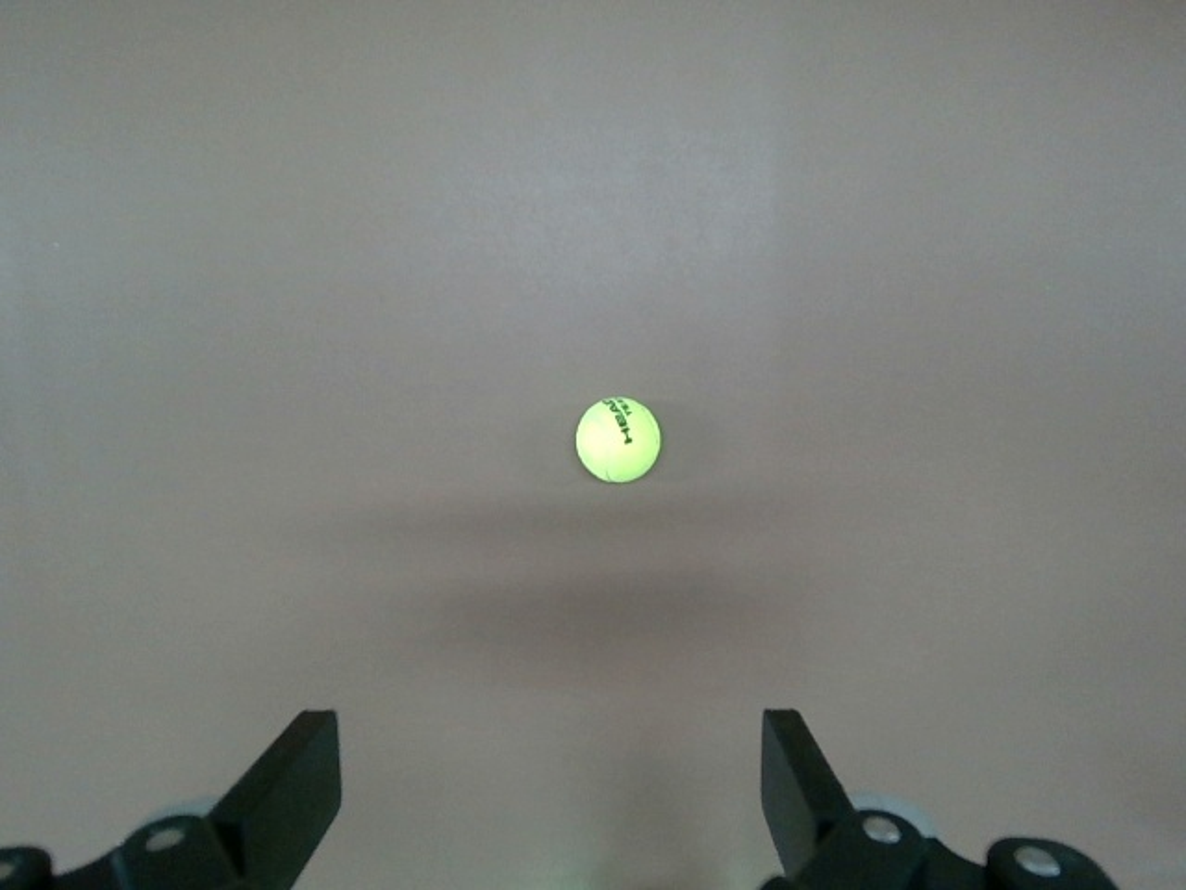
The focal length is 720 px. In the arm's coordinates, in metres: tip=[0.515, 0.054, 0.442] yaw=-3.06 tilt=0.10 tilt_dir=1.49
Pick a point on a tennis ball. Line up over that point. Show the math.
Tennis ball: pixel (619, 427)
Going straight down, the gripper lands at: (593, 440)
Error right in the picture ≈ 0.021 m
Error up in the picture ≈ 0.010 m
Picture right, in the arm's axes = (cos(yaw), sin(yaw)) = (cos(-3.06), sin(-3.06)) = (-0.997, -0.082)
Picture up, in the arm's axes = (-sin(yaw), cos(yaw)) = (0.082, -0.997)
Move = error right × picture right + error up × picture up = 0.021 × (-0.997, -0.082) + 0.010 × (0.082, -0.997) = (-0.020, -0.012) m
New position = tip + move = (0.515, 0.054) + (-0.020, -0.012) = (0.495, 0.042) m
Length of the move = √((-0.020)² + (-0.012)²) = 0.023 m
Already lined up (within 0.02 m)? 0.023 ≥ 0.02, so no
